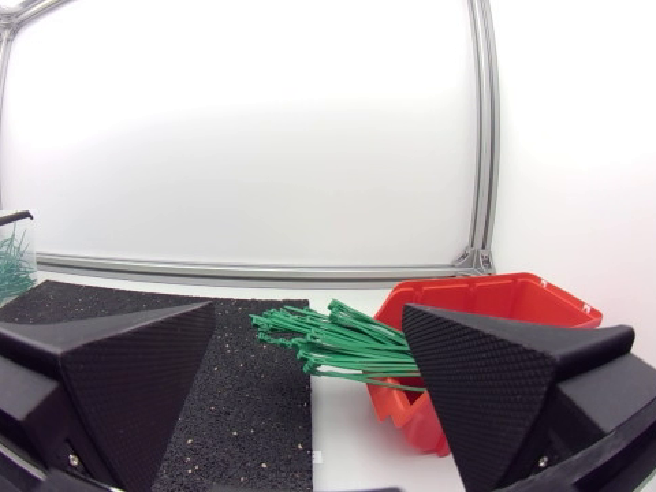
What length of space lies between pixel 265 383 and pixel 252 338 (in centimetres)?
9.7

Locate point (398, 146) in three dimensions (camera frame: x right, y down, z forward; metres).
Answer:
(0.143, -0.197, 0.591)

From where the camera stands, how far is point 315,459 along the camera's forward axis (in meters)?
0.229

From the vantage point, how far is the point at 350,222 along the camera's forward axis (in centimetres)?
62.6

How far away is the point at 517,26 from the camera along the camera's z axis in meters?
0.400

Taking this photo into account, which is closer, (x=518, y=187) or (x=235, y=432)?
(x=235, y=432)

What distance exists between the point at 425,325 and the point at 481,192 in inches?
23.08

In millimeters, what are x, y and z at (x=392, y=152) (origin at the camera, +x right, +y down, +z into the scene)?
(131, -186, 593)

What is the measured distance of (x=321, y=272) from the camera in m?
0.605

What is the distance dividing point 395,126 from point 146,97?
0.528m

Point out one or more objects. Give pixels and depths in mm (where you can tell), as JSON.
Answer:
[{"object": "box", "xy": [488, 308], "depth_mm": 335}, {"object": "ties", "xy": [332, 339]}]

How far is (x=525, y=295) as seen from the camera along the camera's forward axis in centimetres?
33.3

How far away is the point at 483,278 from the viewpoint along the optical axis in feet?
1.091

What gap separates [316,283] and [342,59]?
17.78 inches

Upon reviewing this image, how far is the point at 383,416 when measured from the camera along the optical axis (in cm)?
22.4

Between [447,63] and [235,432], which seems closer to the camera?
[235,432]

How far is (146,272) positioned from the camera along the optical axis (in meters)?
0.586

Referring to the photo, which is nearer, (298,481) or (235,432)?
(298,481)
